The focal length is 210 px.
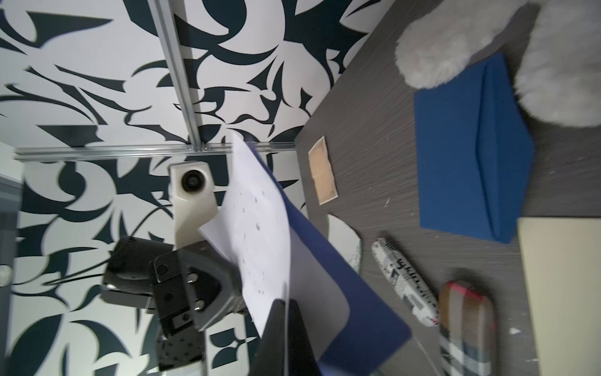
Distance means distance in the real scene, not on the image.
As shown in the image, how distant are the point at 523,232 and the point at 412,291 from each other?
177 mm

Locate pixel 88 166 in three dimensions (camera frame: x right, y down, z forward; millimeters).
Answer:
(-704, -78, 736)

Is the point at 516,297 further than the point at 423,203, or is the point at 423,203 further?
the point at 423,203

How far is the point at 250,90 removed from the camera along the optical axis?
600mm

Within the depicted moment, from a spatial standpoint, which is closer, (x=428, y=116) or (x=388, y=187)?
(x=428, y=116)

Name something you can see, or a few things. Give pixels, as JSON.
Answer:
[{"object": "letter paper", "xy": [260, 234]}]

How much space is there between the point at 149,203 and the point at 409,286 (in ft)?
2.719

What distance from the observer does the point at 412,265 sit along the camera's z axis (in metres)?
0.402

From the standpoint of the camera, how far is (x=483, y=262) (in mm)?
290

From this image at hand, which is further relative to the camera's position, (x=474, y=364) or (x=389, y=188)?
(x=389, y=188)

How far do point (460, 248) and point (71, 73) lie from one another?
2.627 ft

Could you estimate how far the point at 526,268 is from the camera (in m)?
0.249

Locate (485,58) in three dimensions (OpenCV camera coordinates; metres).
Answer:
(0.253, -0.158, 0.271)

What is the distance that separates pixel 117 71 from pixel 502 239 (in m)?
0.746

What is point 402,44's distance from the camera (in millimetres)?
235

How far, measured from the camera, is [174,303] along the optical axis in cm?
18.9

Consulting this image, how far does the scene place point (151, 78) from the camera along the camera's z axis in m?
0.500

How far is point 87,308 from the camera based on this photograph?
2.119 feet
